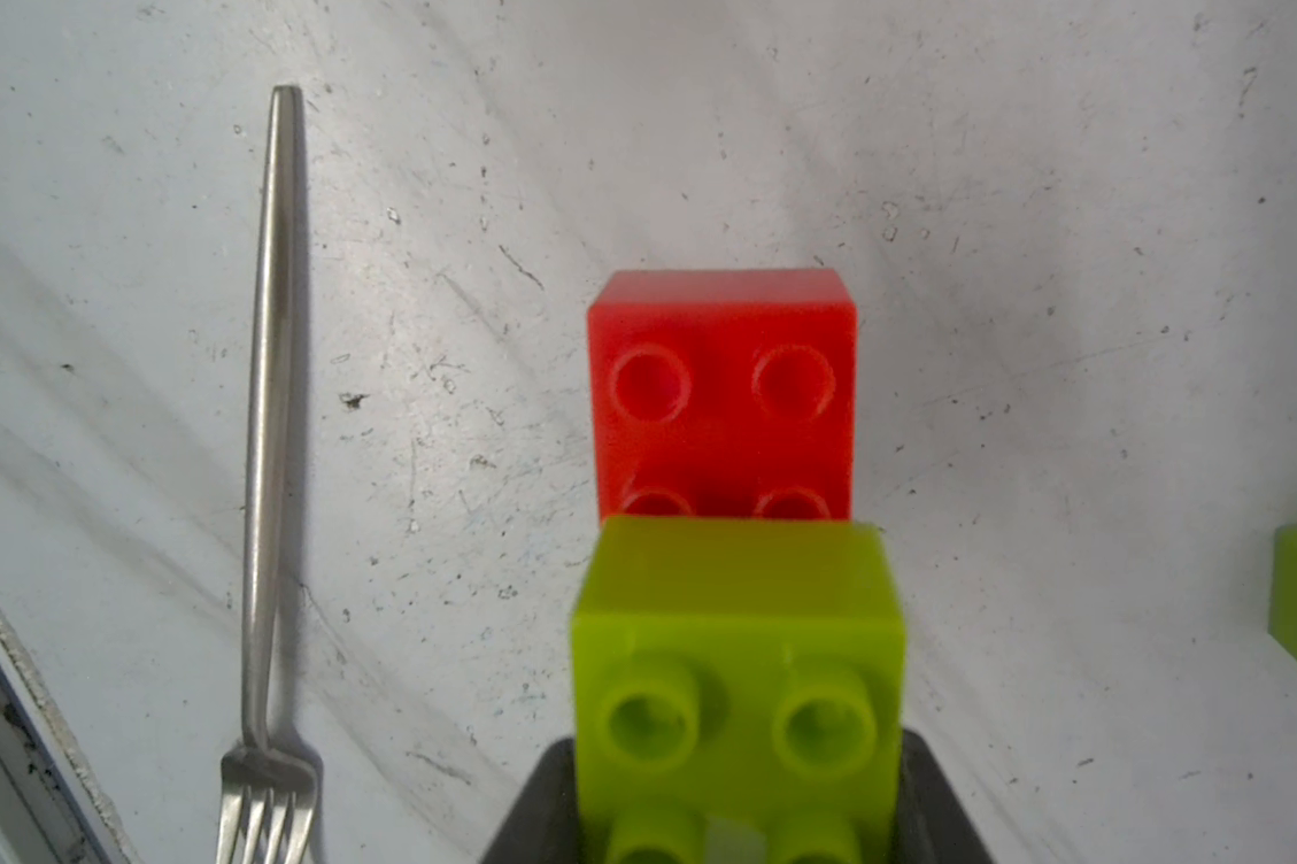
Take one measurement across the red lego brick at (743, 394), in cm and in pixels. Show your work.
True size ~ 3.1 cm
Opposite edges: (592, 394), (854, 394)
Apparent size = 854 - 592 = 262 px
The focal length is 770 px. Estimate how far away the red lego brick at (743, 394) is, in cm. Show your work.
Depth = focal length * true size / apparent size = 770 * 3.1 / 262 = 9.1 cm
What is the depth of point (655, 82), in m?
0.173
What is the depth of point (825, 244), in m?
0.184
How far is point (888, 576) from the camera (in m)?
0.084
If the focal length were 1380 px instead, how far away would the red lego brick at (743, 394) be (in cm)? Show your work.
Depth = focal length * true size / apparent size = 1380 * 3.1 / 262 = 16.3 cm
